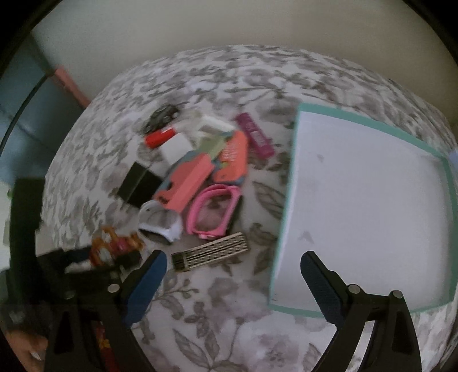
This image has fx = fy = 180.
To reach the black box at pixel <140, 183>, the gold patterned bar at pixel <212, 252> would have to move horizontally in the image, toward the left.
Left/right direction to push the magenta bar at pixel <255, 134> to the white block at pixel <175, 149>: left.
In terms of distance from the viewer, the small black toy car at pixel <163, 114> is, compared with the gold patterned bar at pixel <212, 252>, farther.
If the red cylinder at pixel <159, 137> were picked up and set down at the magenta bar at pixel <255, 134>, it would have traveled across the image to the right.
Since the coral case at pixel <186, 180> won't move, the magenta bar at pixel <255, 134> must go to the left in the image to meet it.
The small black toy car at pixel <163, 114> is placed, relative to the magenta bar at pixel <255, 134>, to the left in this shot.
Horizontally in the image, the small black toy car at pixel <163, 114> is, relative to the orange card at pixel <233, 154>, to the left.
